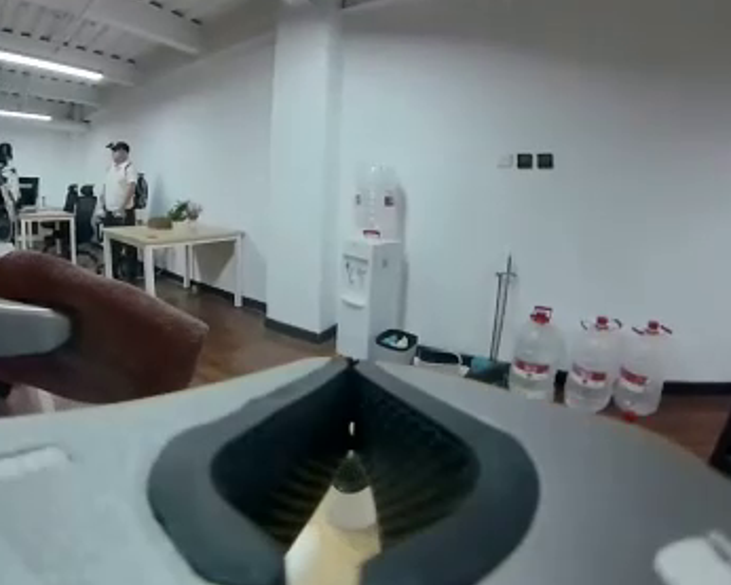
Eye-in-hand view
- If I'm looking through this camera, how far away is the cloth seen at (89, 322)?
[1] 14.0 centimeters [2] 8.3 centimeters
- [1] 14.0 centimeters
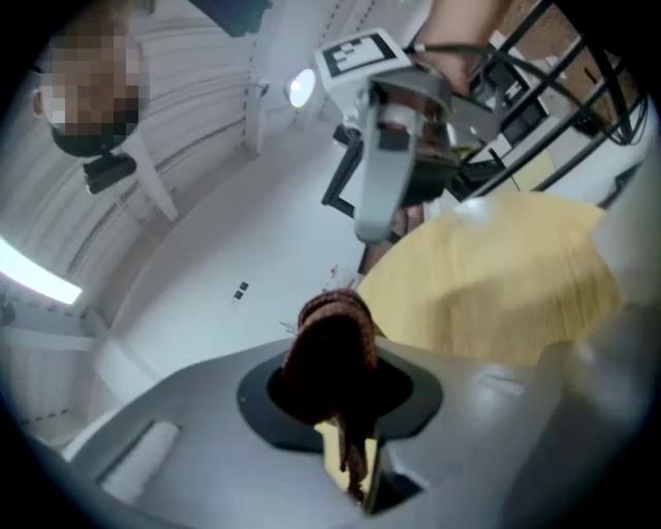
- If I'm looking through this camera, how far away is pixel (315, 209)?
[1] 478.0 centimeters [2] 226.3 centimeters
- [2] 226.3 centimeters
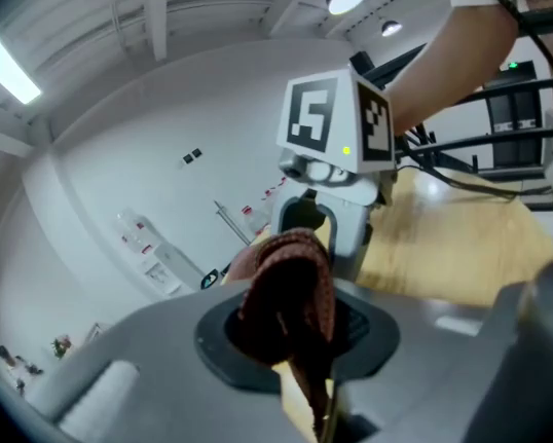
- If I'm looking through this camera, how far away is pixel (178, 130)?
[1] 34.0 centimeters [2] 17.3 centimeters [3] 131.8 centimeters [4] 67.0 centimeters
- [3] 131.8 centimeters
